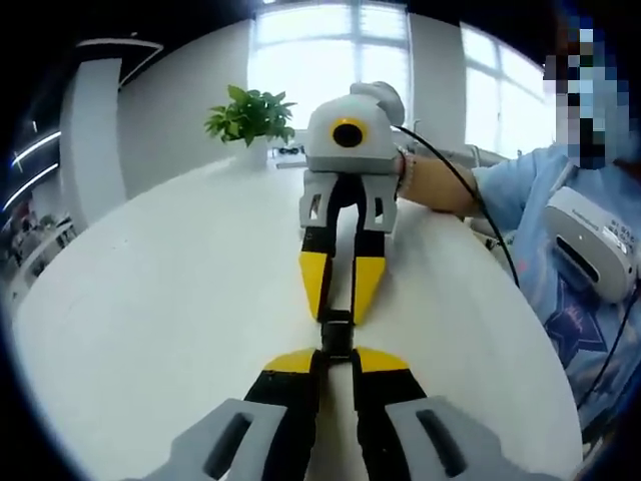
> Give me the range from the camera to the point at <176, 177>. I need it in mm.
Approx. 846 millimetres.
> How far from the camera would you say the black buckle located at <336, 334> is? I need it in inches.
Approx. 5.0 inches.
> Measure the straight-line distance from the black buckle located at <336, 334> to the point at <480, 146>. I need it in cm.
Approx. 273.8 centimetres.
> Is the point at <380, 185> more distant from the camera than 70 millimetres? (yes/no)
Yes.
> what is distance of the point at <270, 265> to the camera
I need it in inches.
Approx. 8.1 inches.
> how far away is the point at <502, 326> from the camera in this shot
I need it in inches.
Approx. 4.9 inches.
